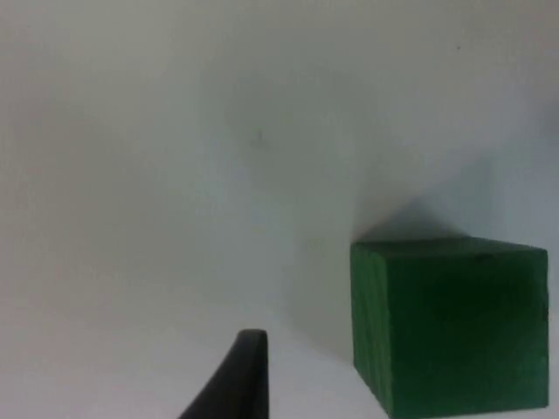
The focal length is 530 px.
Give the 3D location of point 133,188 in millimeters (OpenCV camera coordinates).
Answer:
(-56, -11, 200)

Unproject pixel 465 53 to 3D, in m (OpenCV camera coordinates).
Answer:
(0.071, -0.064, 0.210)

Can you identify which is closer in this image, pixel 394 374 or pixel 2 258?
pixel 394 374

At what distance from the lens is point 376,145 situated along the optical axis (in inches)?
8.18

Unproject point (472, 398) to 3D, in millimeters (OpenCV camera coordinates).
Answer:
(57, 54, 163)

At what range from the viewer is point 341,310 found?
0.21 meters

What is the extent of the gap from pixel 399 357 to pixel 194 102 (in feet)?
0.38

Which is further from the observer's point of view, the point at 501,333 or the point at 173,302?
the point at 173,302

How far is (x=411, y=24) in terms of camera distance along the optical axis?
20.8 cm

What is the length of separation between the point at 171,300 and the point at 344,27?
123mm

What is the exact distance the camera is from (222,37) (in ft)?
0.66

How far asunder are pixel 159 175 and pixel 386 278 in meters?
0.09

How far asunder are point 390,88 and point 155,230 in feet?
0.34

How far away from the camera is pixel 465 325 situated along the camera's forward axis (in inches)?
6.34

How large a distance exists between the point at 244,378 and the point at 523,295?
0.11 m

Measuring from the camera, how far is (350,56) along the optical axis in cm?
20.6

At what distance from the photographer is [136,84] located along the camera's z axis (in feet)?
0.66

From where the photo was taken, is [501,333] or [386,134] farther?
[386,134]

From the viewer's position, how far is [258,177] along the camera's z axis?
0.670 feet

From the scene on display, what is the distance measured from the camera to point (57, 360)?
200 mm

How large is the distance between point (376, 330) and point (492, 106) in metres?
0.10
